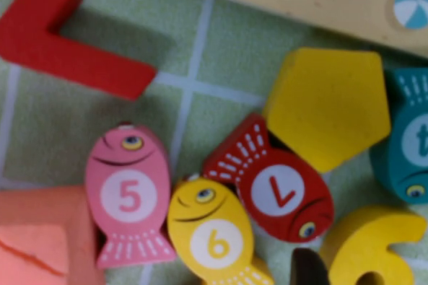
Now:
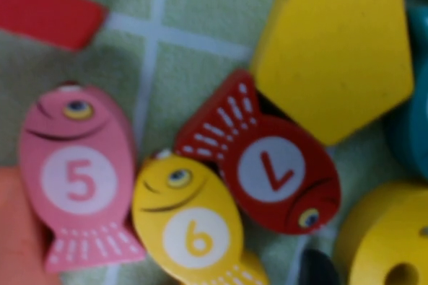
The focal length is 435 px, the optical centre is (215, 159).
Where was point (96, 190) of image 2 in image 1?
[141, 204]
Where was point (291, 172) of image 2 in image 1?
[293, 193]
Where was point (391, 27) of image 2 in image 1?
[371, 83]
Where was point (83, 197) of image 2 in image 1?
[131, 209]
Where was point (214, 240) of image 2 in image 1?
[230, 246]
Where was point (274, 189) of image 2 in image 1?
[279, 206]
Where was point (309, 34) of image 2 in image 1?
[307, 88]
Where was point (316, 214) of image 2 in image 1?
[313, 227]
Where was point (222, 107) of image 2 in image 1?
[240, 141]
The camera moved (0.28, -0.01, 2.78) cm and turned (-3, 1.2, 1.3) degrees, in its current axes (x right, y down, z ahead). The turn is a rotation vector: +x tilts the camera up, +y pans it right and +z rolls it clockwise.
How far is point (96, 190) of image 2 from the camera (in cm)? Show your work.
Match in image 1: (141, 204)
Lens distortion: small
Without the rotation = (141, 204) rotated by (3, -1.2, -1.3) degrees = (133, 183)
Disparity in x = 133 - 96 = 37 px
Pixels from centre = 133 - 215 = -82 px
Depth = (focal length · move right - pixels from centre · move ahead) / disparity = (435 · 0.28 - (-82) · 2.78) / 37 = (121.8 - (-227.96)) / 37 = 349.76 / 37 = 9.5 cm
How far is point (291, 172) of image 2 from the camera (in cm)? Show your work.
Match in image 1: (293, 193)
Lens distortion: small
Without the rotation = (293, 193) rotated by (3, -1.2, -1.3) degrees = (284, 168)
Disparity in x = 284 - 291 = -7 px, too small to triangulate
Depth ≈ 10.1 cm
